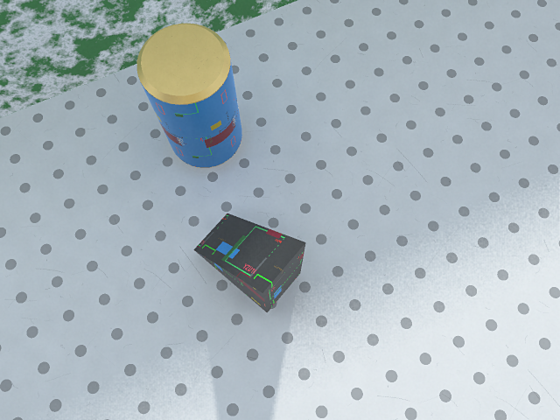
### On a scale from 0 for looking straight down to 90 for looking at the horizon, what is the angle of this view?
18 degrees

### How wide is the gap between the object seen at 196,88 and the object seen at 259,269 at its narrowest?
4.4 cm

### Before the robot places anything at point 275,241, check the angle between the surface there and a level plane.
52 degrees

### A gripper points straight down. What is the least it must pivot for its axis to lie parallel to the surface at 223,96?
0 degrees

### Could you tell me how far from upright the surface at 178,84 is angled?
90 degrees

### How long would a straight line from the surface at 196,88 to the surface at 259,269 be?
13.1 cm

